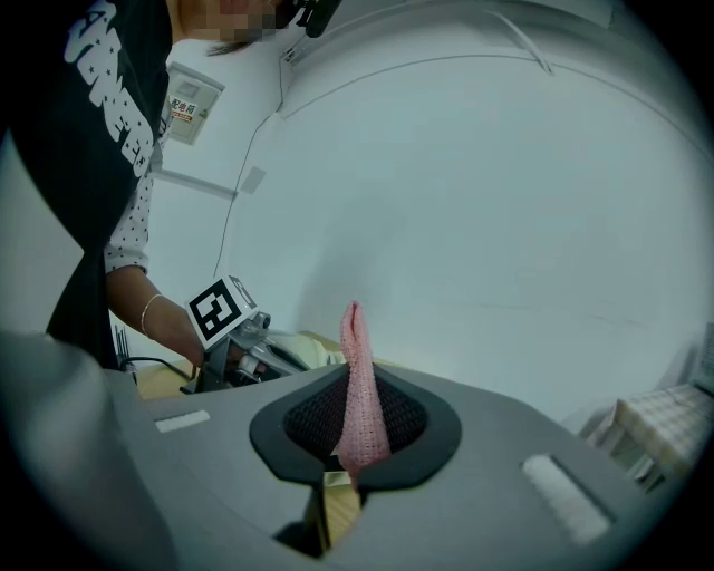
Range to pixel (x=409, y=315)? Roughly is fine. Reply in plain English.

Pixel (x=409, y=315) appears at a camera distance of 51 cm.

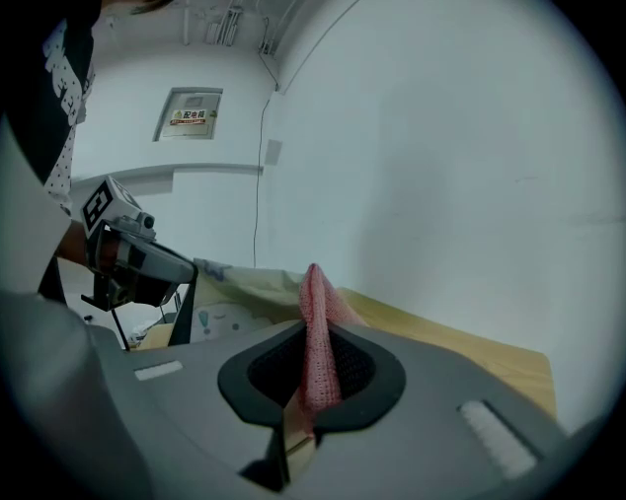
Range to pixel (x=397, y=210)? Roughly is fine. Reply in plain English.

Pixel (x=397, y=210) appears at a camera distance of 34 cm.

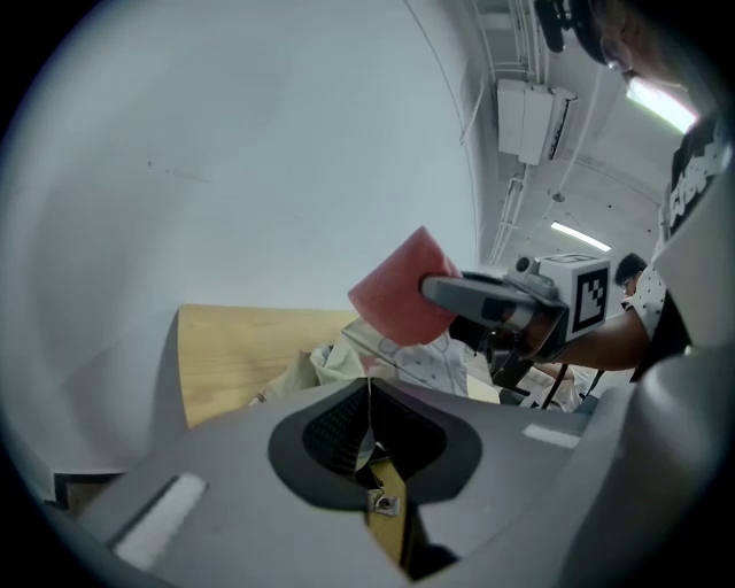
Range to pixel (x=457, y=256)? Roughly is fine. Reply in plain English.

Pixel (x=457, y=256) appears at a camera distance of 198 cm.

